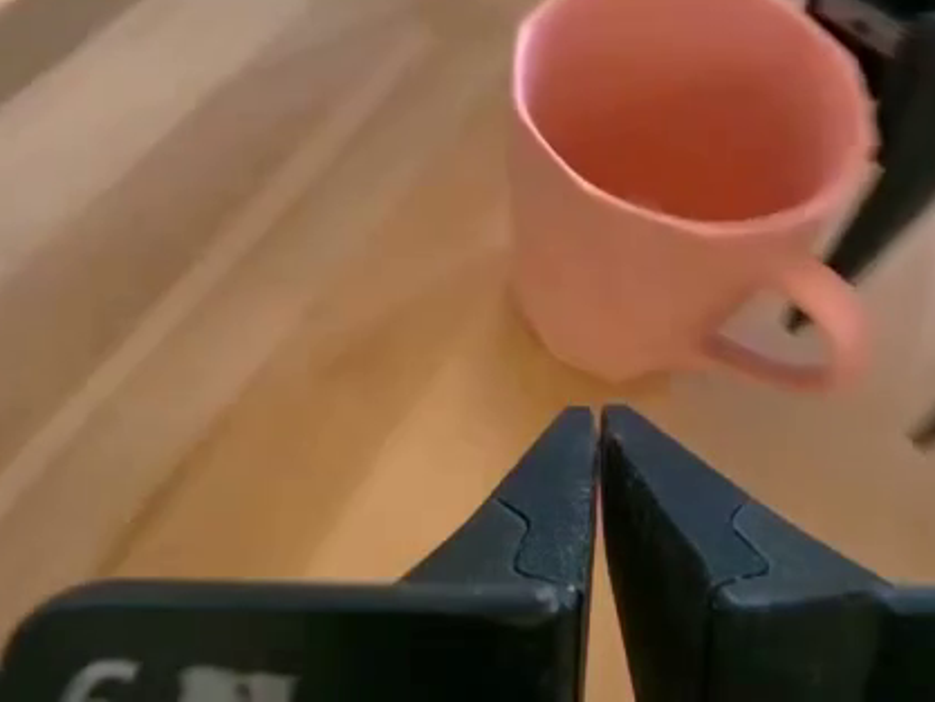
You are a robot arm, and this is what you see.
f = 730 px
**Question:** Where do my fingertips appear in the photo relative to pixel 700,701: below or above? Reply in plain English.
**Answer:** In the photo, the fingertips are above pixel 700,701.

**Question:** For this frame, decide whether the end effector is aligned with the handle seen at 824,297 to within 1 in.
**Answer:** No.

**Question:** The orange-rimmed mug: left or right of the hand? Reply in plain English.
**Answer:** From what I can see, right.

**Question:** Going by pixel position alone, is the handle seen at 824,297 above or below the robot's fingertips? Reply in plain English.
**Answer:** In the image, the handle seen at 824,297 is above the robot's fingertips.

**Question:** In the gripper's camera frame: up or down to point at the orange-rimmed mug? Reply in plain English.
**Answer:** Up, toward the orange-rimmed mug.

